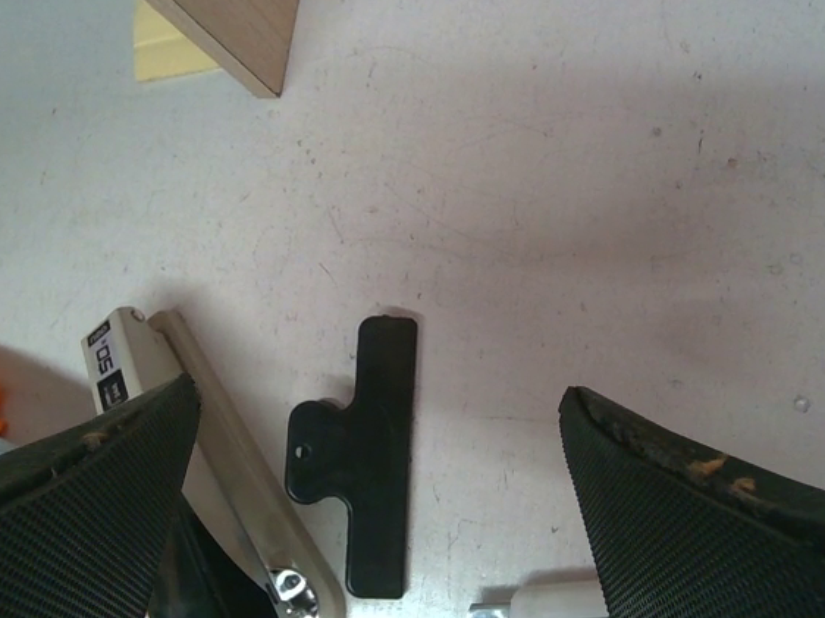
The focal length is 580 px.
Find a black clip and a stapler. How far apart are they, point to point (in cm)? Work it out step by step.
Black clip: at (361, 454), depth: about 21.0 cm
Stapler: at (210, 454), depth: about 23.0 cm
Difference in the image plane: about 6.1 cm
Depth difference = 23.0 - 21.0 = 2.0 cm
Distance = sqrt(difference in the image plane^2 + depth difference^2) = sqrt(6.1^2 + 2.0^2) = 6.4 cm
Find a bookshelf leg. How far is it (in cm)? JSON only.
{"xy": [225, 13], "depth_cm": 21.6}
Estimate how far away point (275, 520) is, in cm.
22.2
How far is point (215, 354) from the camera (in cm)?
24.9
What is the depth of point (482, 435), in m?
0.206
